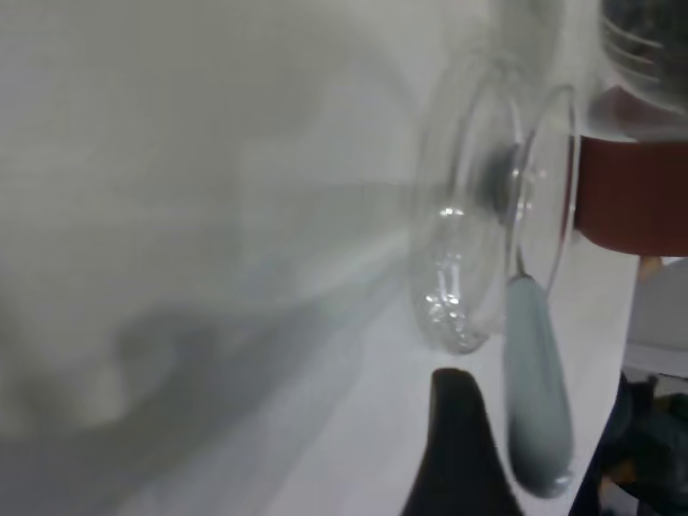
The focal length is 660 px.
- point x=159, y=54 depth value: 88 millimetres
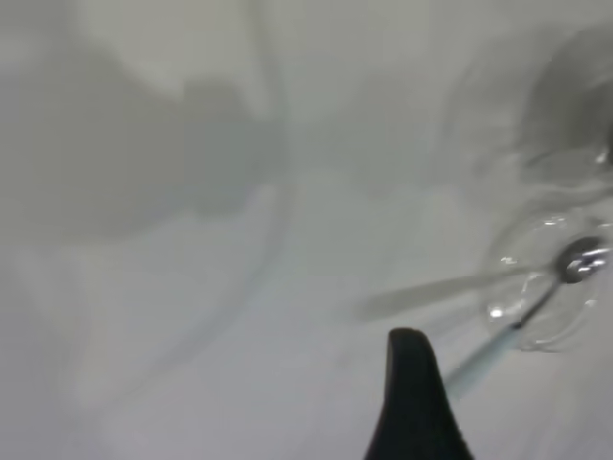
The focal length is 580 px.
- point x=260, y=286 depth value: 282 millimetres
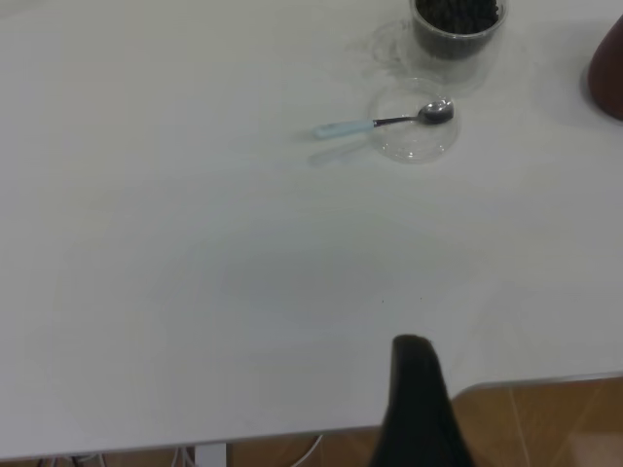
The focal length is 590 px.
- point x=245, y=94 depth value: 575 millimetres
